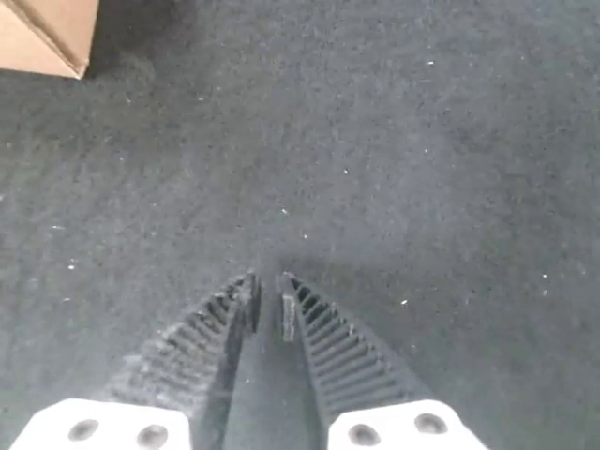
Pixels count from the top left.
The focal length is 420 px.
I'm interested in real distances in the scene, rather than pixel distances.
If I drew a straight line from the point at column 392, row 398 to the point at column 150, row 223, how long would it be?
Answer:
About 3 inches
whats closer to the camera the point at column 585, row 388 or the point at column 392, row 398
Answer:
The point at column 392, row 398
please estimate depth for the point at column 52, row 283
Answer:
About 5 inches
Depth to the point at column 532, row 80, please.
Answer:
About 6 inches
